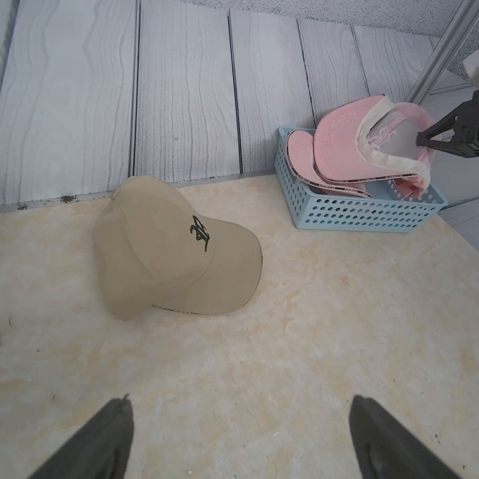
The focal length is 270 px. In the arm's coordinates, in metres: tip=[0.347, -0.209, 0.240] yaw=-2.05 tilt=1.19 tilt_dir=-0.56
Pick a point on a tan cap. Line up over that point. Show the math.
Tan cap: pixel (177, 260)
Spot straight below the gripper: (187, 467)
Gap right in the image: about -0.037 m
Gap up in the image: about 0.181 m
Image right, in the arm's axes = (cos(yaw), sin(yaw)) = (cos(-2.05), sin(-2.05)) = (-0.461, -0.887)
Image up, in the arm's axes = (-sin(yaw), cos(yaw)) = (0.887, -0.461)
Move = gap right * image right + gap up * image up = -0.037 * (-0.461, -0.887) + 0.181 * (0.887, -0.461) = (0.178, -0.051) m
Goal = tip + move = (0.347, -0.209) + (0.178, -0.051) = (0.525, -0.260) m
Length of the move = sqrt(0.178^2 + (-0.051)^2) = 0.185 m
Lined up before moving (within 0.02 m)? 0.185 >= 0.02, so no
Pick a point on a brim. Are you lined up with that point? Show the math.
Brim: pixel (222, 290)
Spot straight below the gripper: (187, 467)
Gap right in the image: about 0.029 m
Gap up in the image: about 0.190 m
Image right, in the arm's axes = (cos(yaw), sin(yaw)) = (cos(-2.05), sin(-2.05)) = (-0.461, -0.887)
Image up, in the arm's axes = (-sin(yaw), cos(yaw)) = (0.887, -0.461)
Move = gap right * image right + gap up * image up = 0.029 * (-0.461, -0.887) + 0.190 * (0.887, -0.461) = (0.155, -0.113) m
Goal = tip + move = (0.347, -0.209) + (0.155, -0.113) = (0.502, -0.322) m
Length of the move = sqrt(0.155^2 + (-0.113)^2) = 0.192 m
Lined up (within 0.02 m)? 0.192 >= 0.02, so no
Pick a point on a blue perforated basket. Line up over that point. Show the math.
Blue perforated basket: pixel (318, 212)
Spot straight below the gripper: (187, 467)
Gap right in the image: about 0.184 m
Gap up in the image: about 0.328 m
Image right, in the arm's axes = (cos(yaw), sin(yaw)) = (cos(-2.05), sin(-2.05)) = (-0.461, -0.887)
Image up, in the arm's axes = (-sin(yaw), cos(yaw)) = (0.887, -0.461)
Move = gap right * image right + gap up * image up = 0.184 * (-0.461, -0.887) + 0.328 * (0.887, -0.461) = (0.206, -0.314) m
Goal = tip + move = (0.347, -0.209) + (0.206, -0.314) = (0.553, -0.523) m
Length of the move = sqrt(0.206^2 + (-0.314)^2) = 0.376 m
Lined up before moving (within 0.02 m)? 0.376 >= 0.02, so no
